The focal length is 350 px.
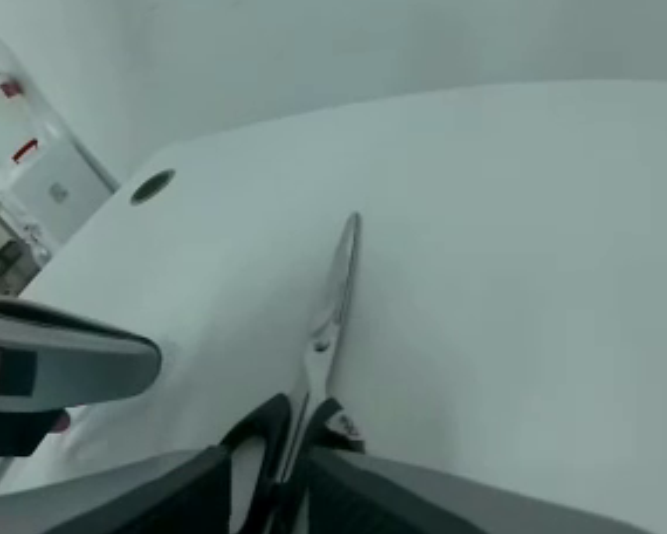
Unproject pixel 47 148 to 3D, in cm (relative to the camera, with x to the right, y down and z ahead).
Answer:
(-94.9, -41.6, 92.0)

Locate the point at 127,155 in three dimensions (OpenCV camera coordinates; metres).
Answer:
(-0.621, -0.351, 0.938)

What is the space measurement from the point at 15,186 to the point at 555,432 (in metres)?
1.36

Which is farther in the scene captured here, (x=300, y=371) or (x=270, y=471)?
(x=300, y=371)

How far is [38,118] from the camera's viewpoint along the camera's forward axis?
0.91 m

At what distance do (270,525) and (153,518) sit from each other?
7.6 cm

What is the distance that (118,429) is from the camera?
0.16 meters

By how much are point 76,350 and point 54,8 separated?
97.6 centimetres

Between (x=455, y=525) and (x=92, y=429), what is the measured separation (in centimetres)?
19.7

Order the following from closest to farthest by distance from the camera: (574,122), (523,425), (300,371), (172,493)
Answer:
(172,493) → (523,425) → (300,371) → (574,122)

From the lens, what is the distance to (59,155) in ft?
3.14

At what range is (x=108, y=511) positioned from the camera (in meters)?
0.05

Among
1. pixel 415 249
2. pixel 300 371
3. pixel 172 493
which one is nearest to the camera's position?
pixel 172 493

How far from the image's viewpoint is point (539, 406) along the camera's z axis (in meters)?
0.11

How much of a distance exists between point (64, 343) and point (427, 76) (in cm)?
52.5

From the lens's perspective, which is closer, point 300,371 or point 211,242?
point 300,371

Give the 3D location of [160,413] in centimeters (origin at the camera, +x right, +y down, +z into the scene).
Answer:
(-8.7, 7.7, 15.9)

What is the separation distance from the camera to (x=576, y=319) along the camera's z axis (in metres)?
0.13

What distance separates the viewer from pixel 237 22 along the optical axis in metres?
0.50

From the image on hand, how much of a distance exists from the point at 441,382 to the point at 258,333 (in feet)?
0.30

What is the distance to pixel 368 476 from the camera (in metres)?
0.09

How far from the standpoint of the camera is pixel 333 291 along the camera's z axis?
0.592 ft
